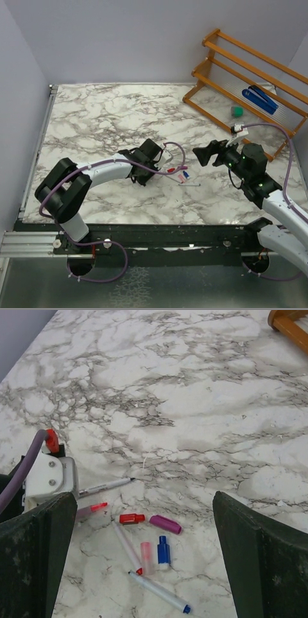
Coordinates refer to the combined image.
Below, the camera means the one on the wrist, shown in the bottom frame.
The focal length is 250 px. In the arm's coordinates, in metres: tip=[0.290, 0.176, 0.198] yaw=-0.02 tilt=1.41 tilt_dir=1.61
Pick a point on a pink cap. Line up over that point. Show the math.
Pink cap: pixel (145, 554)
Spot straight below the gripper: (203, 555)
Error right in the image ≈ -0.070 m
Error up in the image ≈ 0.007 m
Image right, in the arm's axes = (cos(yaw), sin(yaw)) = (cos(-0.02), sin(-0.02)) = (1.000, -0.020)
Image up, in the arm's axes = (-sin(yaw), cos(yaw)) = (0.020, 1.000)
Move = error right × image right + error up × image up = -0.070 × (1.000, -0.020) + 0.007 × (0.020, 1.000) = (-0.070, 0.008) m
Goal = tip + move = (0.290, 0.176) + (-0.070, 0.008) = (0.220, 0.184) m
Distance to move = √((-0.070)² + 0.008²) = 0.070 m
Lined up before the move (within 0.02 m)? 0.070 ≥ 0.02, so no
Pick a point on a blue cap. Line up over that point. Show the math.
Blue cap: pixel (163, 552)
Spot straight below the gripper: (203, 555)
Error right in the image ≈ -0.046 m
Error up in the image ≈ 0.006 m
Image right, in the arm's axes = (cos(yaw), sin(yaw)) = (cos(-0.02), sin(-0.02)) = (1.000, -0.020)
Image up, in the arm's axes = (-sin(yaw), cos(yaw)) = (0.020, 1.000)
Move = error right × image right + error up × image up = -0.046 × (1.000, -0.020) + 0.006 × (0.020, 1.000) = (-0.046, 0.007) m
Goal = tip + move = (0.290, 0.176) + (-0.046, 0.007) = (0.244, 0.183) m
Distance to move = √((-0.046)² + 0.007²) = 0.047 m
Lined up before the move (within 0.02 m)? 0.047 ≥ 0.02, so no
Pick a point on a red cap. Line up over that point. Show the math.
Red cap: pixel (133, 518)
Spot straight below the gripper: (203, 555)
Error right in the image ≈ -0.086 m
Error up in the image ≈ 0.052 m
Image right, in the arm's axes = (cos(yaw), sin(yaw)) = (cos(-0.02), sin(-0.02)) = (1.000, -0.020)
Image up, in the arm's axes = (-sin(yaw), cos(yaw)) = (0.020, 1.000)
Move = error right × image right + error up × image up = -0.086 × (1.000, -0.020) + 0.052 × (0.020, 1.000) = (-0.085, 0.054) m
Goal = tip + move = (0.290, 0.176) + (-0.085, 0.054) = (0.205, 0.230) m
Distance to move = √((-0.085)² + 0.054²) = 0.101 m
Lined up before the move (within 0.02 m)? 0.101 ≥ 0.02, so no
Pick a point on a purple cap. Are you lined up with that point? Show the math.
Purple cap: pixel (165, 525)
Spot straight below the gripper: (203, 555)
Error right in the image ≈ -0.042 m
Error up in the image ≈ 0.040 m
Image right, in the arm's axes = (cos(yaw), sin(yaw)) = (cos(-0.02), sin(-0.02)) = (1.000, -0.020)
Image up, in the arm's axes = (-sin(yaw), cos(yaw)) = (0.020, 1.000)
Move = error right × image right + error up × image up = -0.042 × (1.000, -0.020) + 0.040 × (0.020, 1.000) = (-0.041, 0.041) m
Goal = tip + move = (0.290, 0.176) + (-0.041, 0.041) = (0.249, 0.217) m
Distance to move = √((-0.041)² + 0.041²) = 0.058 m
Lined up (within 0.02 m)? 0.058 ≥ 0.02, so no
